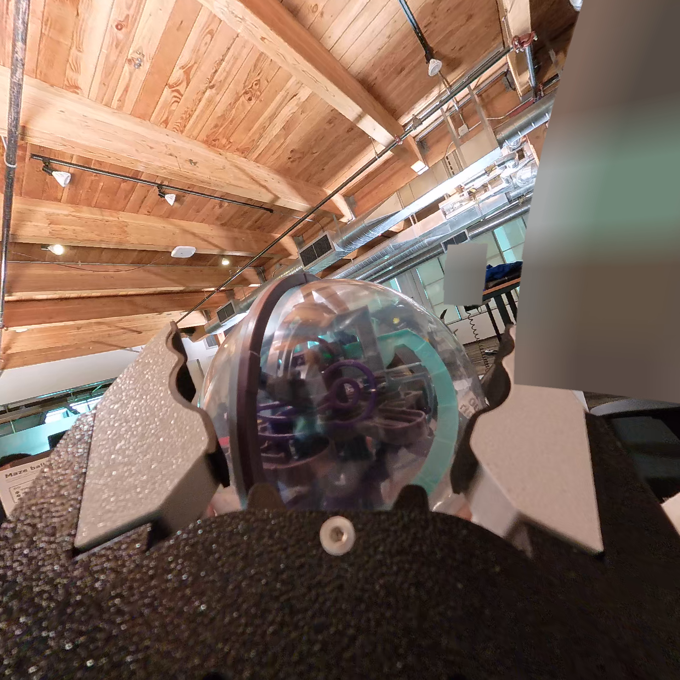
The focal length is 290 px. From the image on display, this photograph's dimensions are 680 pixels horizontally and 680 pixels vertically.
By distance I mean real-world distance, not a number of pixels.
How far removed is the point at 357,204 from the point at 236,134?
7.458 feet

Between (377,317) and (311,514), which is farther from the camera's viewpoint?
(377,317)

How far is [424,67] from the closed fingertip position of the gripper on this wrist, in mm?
3743

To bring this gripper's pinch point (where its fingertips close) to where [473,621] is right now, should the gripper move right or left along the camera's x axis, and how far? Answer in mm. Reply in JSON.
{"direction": "right", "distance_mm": 19}

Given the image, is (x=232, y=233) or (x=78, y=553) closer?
(x=78, y=553)

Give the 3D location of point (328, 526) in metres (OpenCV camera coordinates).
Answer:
(-0.002, 0.034, 0.052)

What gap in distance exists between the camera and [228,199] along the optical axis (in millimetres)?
3519

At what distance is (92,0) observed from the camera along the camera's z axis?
1.561 meters

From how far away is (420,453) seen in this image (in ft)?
0.412

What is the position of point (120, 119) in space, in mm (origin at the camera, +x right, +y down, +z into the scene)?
(-1641, -1646, 2130)

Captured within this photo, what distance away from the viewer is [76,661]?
3.8 cm

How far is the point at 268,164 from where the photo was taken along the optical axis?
324.1 cm

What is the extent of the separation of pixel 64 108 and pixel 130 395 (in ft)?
9.602

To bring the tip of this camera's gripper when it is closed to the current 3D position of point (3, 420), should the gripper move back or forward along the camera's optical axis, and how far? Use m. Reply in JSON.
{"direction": "forward", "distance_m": 4.803}

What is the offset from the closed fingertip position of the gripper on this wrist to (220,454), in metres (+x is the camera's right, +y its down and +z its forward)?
(-0.031, 0.044, -0.080)

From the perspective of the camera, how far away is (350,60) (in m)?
2.405

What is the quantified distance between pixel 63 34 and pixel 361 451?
2866mm

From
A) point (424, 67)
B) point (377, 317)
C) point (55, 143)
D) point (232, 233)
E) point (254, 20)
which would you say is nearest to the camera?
point (377, 317)

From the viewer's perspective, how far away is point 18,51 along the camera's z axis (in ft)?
4.093

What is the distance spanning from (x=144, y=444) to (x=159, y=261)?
5.296 meters

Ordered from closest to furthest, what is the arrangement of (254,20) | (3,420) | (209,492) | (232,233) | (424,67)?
1. (209,492)
2. (254,20)
3. (424,67)
4. (232,233)
5. (3,420)

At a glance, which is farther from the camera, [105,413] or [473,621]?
[105,413]

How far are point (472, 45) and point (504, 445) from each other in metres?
4.013

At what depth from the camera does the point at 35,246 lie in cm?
318.9

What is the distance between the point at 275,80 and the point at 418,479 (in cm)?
317.1

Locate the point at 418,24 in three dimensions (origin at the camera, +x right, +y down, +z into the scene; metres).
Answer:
(0.637, -2.557, 2.316)

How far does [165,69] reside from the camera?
199.2 centimetres
